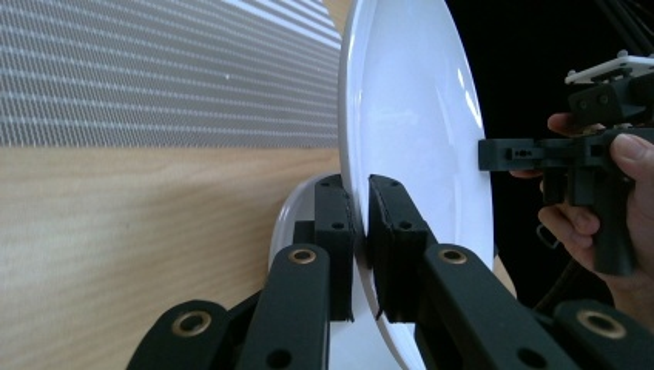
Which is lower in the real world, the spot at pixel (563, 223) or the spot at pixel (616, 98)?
It's the spot at pixel (563, 223).

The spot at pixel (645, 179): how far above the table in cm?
It's 19.0 centimeters up.

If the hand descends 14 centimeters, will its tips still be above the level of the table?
Nope

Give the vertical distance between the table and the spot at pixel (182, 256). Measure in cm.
Its height is 0.0 centimeters.

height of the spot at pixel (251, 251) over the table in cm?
It's 0.0 centimeters up.

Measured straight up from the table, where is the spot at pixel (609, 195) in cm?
Its height is 16.9 centimeters.

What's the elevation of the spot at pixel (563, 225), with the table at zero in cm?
Its height is 13.0 centimeters.

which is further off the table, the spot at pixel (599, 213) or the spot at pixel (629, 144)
It's the spot at pixel (629, 144).

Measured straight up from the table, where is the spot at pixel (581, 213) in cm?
Its height is 14.7 centimeters.

